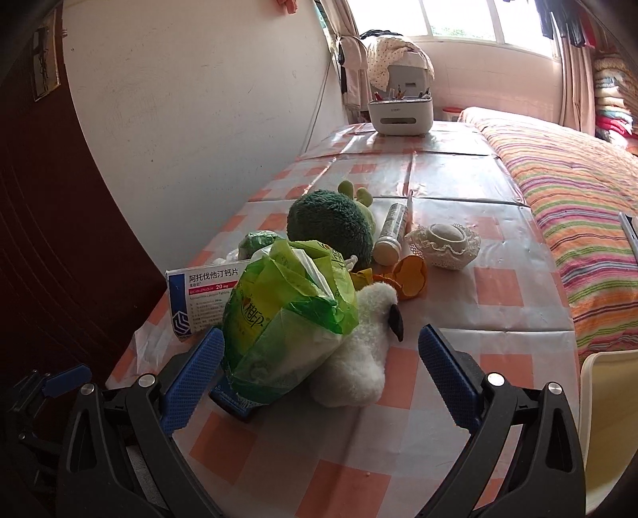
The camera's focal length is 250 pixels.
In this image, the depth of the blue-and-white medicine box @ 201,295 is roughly 232mm.
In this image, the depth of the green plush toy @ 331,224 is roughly 226mm.
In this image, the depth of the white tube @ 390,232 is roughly 280mm.
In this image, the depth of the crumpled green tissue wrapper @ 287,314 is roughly 145mm.
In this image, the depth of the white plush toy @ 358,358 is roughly 147mm.
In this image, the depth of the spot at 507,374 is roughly 146mm.
